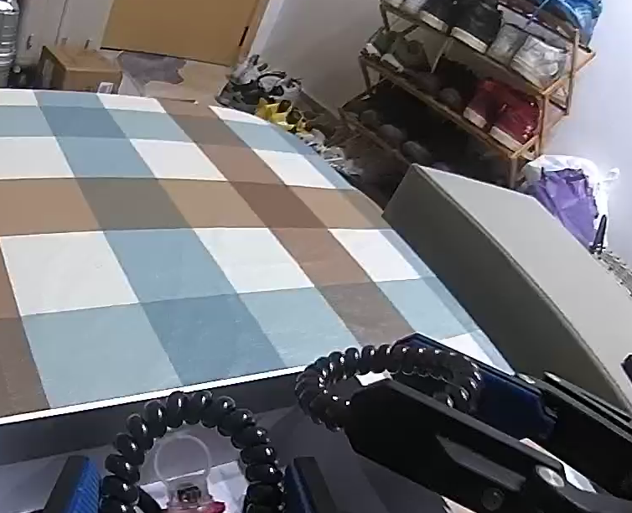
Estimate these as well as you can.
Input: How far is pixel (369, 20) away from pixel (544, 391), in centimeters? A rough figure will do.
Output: 209
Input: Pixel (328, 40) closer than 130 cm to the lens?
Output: no
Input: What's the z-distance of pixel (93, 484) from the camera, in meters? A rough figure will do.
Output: 0.10
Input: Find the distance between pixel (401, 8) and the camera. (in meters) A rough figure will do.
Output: 1.49
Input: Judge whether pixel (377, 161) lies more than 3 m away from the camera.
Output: no
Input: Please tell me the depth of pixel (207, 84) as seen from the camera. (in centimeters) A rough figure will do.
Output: 202
